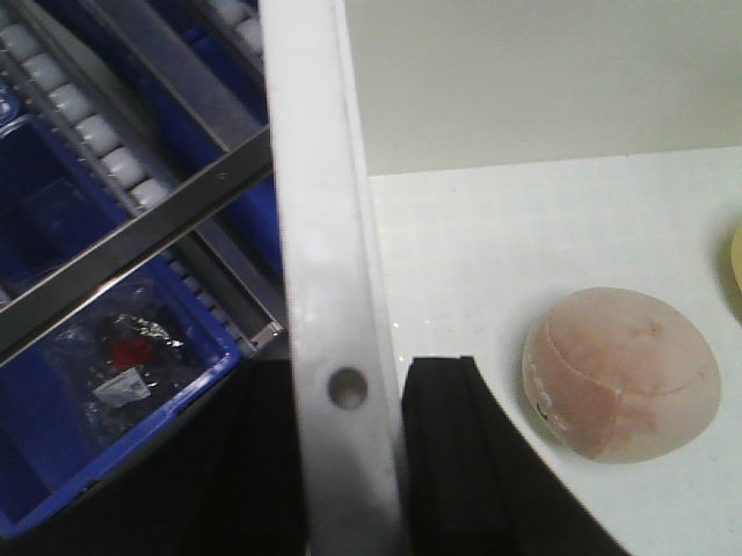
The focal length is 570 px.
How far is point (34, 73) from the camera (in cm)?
48.8
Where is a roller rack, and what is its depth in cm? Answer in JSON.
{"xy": [94, 127], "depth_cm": 48.6}
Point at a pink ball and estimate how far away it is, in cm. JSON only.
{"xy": [620, 372], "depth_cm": 24.4}
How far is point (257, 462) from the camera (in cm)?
8.1
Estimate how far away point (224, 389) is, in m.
0.095
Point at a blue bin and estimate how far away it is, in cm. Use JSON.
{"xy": [70, 405], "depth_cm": 85.4}
